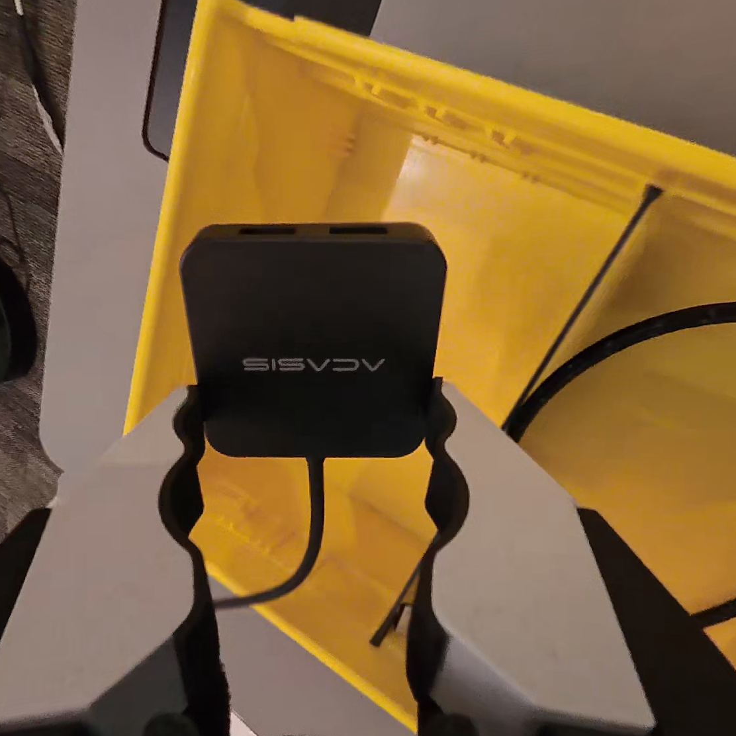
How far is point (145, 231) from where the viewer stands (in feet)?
1.101

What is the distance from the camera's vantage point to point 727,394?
230 mm

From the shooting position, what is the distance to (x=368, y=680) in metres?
0.210

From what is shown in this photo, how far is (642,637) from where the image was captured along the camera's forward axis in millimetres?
69

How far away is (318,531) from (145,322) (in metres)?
0.114

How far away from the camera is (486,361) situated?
26.4 cm

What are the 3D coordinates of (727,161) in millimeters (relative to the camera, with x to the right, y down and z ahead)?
(78, -43, 134)

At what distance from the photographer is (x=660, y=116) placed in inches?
8.89

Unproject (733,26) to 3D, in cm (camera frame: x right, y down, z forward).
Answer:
(12.1, -11.2, 21.4)

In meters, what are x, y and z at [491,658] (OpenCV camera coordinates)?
(0.015, 0.036, 0.064)

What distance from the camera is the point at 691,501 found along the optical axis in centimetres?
24.1

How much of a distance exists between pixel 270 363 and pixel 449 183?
0.513 feet

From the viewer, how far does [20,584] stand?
0.068m

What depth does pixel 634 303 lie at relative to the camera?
0.235 meters
